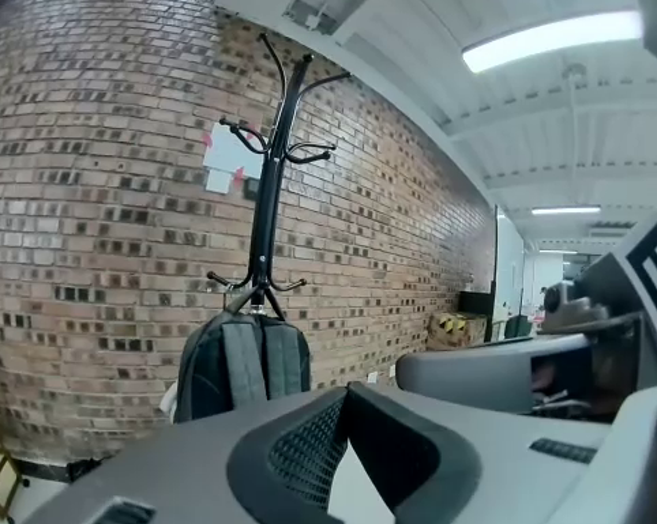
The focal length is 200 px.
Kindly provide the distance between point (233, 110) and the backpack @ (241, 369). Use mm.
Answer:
1022 millimeters
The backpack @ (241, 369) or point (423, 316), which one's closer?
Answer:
the backpack @ (241, 369)
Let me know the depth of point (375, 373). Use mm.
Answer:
1245 millimeters
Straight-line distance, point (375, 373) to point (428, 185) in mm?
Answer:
1567 millimeters
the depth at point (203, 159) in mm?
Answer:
737 millimeters
